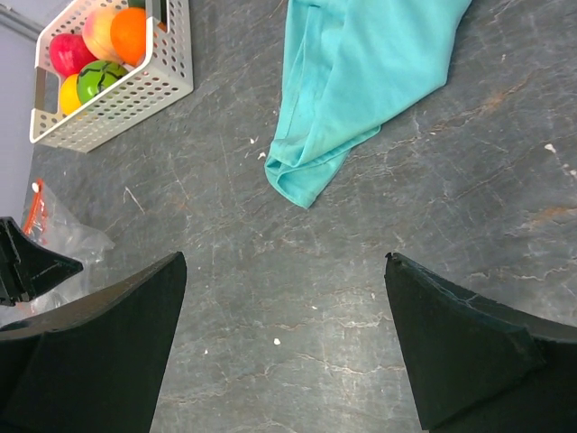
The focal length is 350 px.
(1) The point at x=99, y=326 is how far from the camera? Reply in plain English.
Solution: Its depth is about 0.083 meters.
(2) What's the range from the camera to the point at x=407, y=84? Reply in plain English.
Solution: The point at x=407, y=84 sits about 0.308 meters away.
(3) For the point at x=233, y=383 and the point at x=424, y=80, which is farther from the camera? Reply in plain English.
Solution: I think the point at x=233, y=383.
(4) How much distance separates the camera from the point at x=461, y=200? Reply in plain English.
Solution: Approximately 0.285 meters.
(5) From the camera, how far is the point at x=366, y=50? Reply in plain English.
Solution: 0.318 meters, roughly.
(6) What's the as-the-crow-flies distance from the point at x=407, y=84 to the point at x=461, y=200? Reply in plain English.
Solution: Around 0.112 meters, point to point.
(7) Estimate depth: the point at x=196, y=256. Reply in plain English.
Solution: 0.430 meters.
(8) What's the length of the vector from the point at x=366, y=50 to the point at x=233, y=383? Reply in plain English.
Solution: About 0.358 meters apart.
